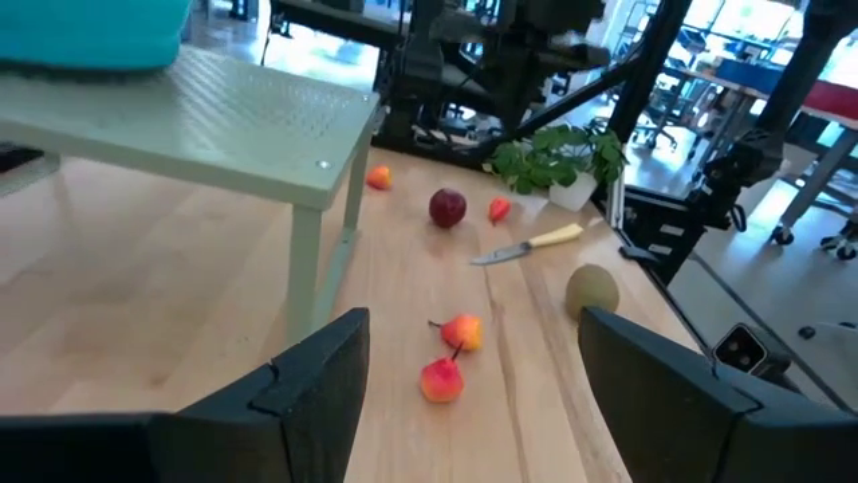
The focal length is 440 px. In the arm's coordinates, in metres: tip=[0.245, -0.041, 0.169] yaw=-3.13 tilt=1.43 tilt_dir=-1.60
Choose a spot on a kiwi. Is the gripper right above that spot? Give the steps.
Kiwi: pixel (591, 286)
Spot straight below the gripper: below the picture
Error right in the picture ≈ 0.184 m
Error up in the picture ≈ 0.266 m
Picture right, in the arm's axes = (cos(yaw), sin(yaw)) = (cos(-3.13), sin(-3.13)) = (-1.000, -0.012)
Picture up, in the arm's axes = (-sin(yaw), cos(yaw)) = (0.012, -1.000)
Move = error right × picture right + error up × picture up = 0.184 × (-1.000, -0.012) + 0.266 × (0.012, -1.000) = (-0.181, -0.268) m
Target = tip + move = (0.245, -0.041) + (-0.181, -0.268) = (0.064, -0.309) m
Distance to move = √((-0.181)² + (-0.268)²) = 0.323 m
Lined up (within 0.02 m)? 0.323 ≥ 0.02, so no
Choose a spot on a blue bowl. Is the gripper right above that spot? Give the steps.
Blue bowl: pixel (63, 34)
Spot straight below the gripper: below the picture
Error right in the picture ≈ -0.212 m
Error up in the picture ≈ 0.165 m
Picture right, in the arm's axes = (cos(yaw), sin(yaw)) = (cos(-3.13), sin(-3.13)) = (-1.000, -0.012)
Picture up, in the arm's axes = (-sin(yaw), cos(yaw)) = (0.012, -1.000)
Move = error right × picture right + error up × picture up = -0.212 × (-1.000, -0.012) + 0.165 × (0.012, -1.000) = (0.214, -0.162) m
Target = tip + move = (0.245, -0.041) + (0.214, -0.162) = (0.459, -0.203) m
Distance to move = √(0.214² + (-0.162)²) = 0.268 m
Lined up (within 0.02 m)? 0.268 ≥ 0.02, so no
